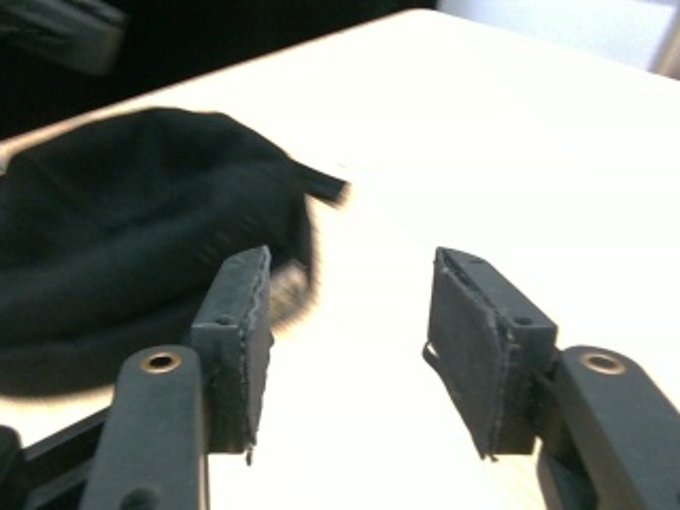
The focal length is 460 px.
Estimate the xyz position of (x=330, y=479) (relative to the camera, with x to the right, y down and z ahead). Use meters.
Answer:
(-0.004, 0.086, 0.178)

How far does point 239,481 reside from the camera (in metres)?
0.176

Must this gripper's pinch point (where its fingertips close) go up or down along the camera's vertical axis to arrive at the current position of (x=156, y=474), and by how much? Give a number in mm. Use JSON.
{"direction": "down", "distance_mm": 17}

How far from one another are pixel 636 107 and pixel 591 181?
0.429 feet

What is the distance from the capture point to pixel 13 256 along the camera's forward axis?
21.7 cm

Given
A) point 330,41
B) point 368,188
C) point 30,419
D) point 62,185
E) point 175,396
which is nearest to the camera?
point 175,396

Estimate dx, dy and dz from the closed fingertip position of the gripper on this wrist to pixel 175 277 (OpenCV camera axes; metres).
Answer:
(-0.074, 0.003, 0.085)

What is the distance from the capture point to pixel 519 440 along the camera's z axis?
0.252ft

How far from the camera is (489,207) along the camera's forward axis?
0.986 ft

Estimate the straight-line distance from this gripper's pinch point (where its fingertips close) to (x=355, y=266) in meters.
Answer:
0.148

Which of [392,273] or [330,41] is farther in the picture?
[330,41]

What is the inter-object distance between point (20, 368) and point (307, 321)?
129mm

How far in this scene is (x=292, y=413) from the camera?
19.7cm

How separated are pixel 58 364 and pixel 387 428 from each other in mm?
143

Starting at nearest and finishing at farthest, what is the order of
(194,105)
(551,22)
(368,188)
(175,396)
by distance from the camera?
1. (175,396)
2. (368,188)
3. (194,105)
4. (551,22)

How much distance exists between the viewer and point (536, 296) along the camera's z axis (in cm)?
24.6

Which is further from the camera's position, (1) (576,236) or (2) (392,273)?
(1) (576,236)

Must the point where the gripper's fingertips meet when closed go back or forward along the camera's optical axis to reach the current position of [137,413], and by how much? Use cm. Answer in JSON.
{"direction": "back", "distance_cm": 5.6}

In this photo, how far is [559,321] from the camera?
23.5cm

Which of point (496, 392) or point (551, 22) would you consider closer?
point (496, 392)

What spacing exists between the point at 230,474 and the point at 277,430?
2.5cm

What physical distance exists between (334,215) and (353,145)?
0.086 metres

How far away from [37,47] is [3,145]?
212 millimetres

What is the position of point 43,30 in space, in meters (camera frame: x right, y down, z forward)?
(-0.133, -0.101, 0.198)

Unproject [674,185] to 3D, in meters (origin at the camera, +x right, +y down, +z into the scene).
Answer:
(0.220, -0.046, 0.317)

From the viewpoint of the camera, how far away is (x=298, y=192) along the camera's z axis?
0.760 ft

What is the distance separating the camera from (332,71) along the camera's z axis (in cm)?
45.4
